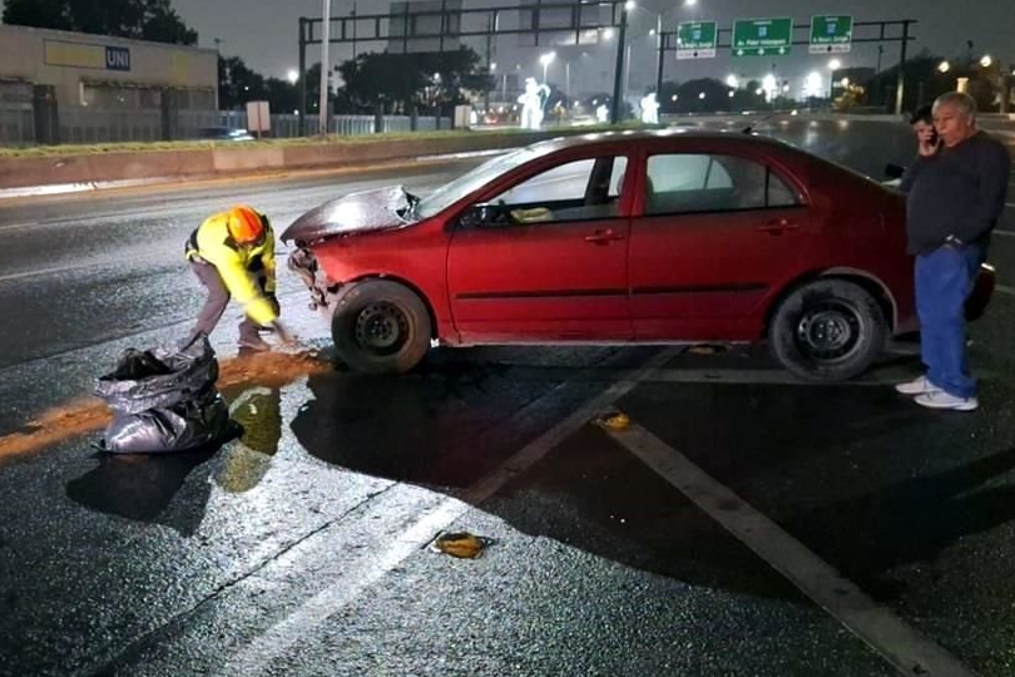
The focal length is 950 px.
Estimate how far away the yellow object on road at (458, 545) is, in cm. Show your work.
Edge pixels: (433, 545), (489, 545)
True size ≈ 23.1 cm
Size in pixels = 489 - 433 = 56 px
Depth = focal length × true size / size in pixels = 950 × 23.1 / 56 = 391.9 cm
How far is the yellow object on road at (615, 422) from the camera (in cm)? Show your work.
Edge pixels: (596, 420), (630, 420)
True size ≈ 19.3 cm
Size in pixels = 630 - 596 = 34 px
Depth = focal length × true size / size in pixels = 950 × 19.3 / 34 = 539.3 cm
